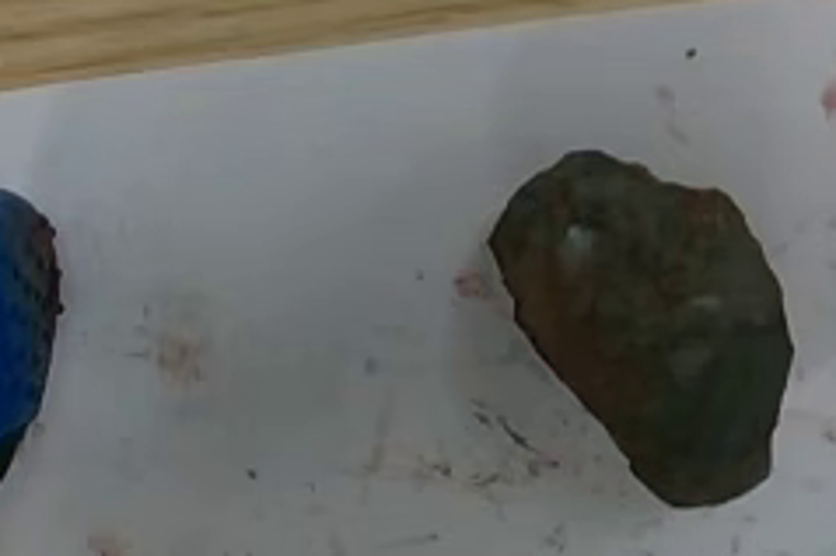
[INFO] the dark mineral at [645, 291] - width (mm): 19
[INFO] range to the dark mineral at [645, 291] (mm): 106
